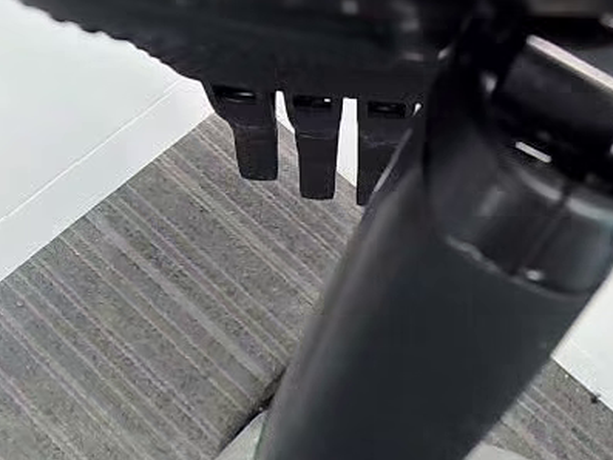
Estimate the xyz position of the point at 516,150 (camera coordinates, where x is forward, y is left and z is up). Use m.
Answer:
(0.049, -0.023, 0.009)

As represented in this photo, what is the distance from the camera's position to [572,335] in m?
0.568

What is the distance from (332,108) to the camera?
0.115 metres

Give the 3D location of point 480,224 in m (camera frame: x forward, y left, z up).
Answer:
(0.050, -0.019, 0.001)

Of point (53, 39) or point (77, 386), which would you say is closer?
point (53, 39)

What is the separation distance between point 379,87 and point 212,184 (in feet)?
2.160

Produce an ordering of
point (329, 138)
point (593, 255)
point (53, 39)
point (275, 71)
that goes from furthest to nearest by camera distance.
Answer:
1. point (53, 39)
2. point (329, 138)
3. point (275, 71)
4. point (593, 255)

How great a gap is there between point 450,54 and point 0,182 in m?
0.655

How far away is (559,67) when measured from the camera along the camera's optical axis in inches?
1.86

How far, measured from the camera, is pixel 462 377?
0.061 meters

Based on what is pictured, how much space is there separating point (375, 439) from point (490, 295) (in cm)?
3.4

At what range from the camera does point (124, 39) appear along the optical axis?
7.1 centimetres

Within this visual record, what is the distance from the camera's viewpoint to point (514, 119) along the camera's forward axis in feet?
0.165

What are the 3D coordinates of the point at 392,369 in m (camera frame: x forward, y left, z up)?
(0.065, -0.012, -0.019)

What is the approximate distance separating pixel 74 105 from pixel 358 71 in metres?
0.596

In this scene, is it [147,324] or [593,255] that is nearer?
[593,255]

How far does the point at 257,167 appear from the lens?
147 millimetres

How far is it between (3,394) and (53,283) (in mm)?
134

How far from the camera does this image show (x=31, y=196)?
652 mm

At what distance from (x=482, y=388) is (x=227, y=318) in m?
0.608

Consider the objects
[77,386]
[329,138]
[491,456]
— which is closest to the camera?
[491,456]

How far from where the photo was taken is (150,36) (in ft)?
0.220

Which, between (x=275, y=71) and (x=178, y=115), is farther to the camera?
(x=178, y=115)
